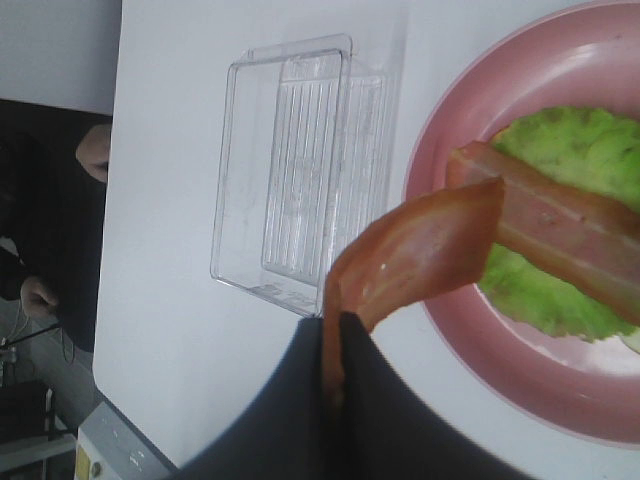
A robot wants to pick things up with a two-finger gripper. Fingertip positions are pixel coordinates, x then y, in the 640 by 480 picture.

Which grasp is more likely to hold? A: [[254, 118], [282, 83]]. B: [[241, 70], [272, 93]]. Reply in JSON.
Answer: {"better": "B", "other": "too_narrow"}

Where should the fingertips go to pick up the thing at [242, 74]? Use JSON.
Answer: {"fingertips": [[237, 140], [263, 106]]}

